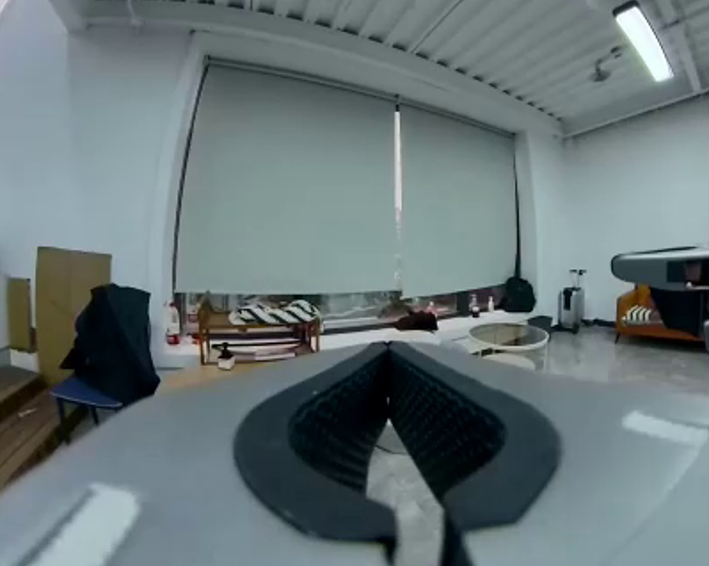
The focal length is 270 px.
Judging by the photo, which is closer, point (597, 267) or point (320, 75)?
point (320, 75)

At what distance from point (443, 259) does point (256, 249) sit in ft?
5.463

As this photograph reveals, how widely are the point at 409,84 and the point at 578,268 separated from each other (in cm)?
335.8

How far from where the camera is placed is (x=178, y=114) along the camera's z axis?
4.637 feet

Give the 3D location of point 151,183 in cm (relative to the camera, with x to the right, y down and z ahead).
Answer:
(-132.5, -55.8, 144.6)

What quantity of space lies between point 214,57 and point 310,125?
0.996 metres

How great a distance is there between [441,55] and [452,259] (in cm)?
200.7

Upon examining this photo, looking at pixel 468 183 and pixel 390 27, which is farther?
pixel 468 183

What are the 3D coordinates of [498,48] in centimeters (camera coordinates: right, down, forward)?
(127.2, -202.1, 155.7)

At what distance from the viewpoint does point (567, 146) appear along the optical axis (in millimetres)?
2843

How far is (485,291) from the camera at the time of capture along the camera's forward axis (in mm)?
2870

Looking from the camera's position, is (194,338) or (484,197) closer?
(194,338)

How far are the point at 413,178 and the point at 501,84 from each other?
156.8 cm

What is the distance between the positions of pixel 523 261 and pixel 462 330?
53.21 inches

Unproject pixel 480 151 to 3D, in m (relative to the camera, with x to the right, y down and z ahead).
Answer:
(1.426, -1.437, 2.544)

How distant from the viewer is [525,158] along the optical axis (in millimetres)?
2641

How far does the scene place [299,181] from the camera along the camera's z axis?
1.945 m

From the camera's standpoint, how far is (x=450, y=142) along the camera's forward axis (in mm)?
2378

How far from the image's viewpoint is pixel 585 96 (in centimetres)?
196.8

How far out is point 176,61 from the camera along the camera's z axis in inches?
51.91

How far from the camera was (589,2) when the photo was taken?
0.785 meters
